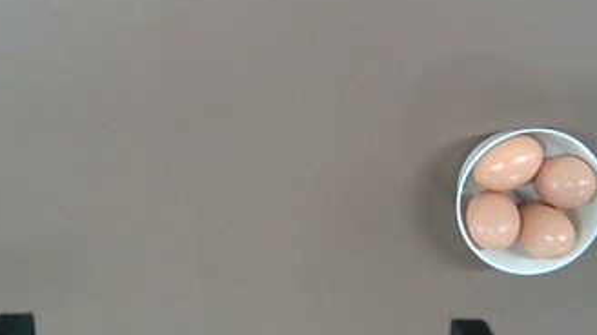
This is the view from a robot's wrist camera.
Operator: Longest visible extent of the orange-brown egg at 512,161 (m)? A rough figure will do. Just the number.
Robot: 0.05
Operator: Please report the distance between the lens and the orange-brown egg at 512,161. In m, please. A rough figure will do. Just the number.
Robot: 0.55
Operator: Tell me if the orange-brown egg at 512,161 is wider than 0.016 meters. Return a boolean.
Robot: true
Operator: Distance of the bowl at 588,219 from the lens (m)? A rough figure will do. Just the number.
Robot: 0.55
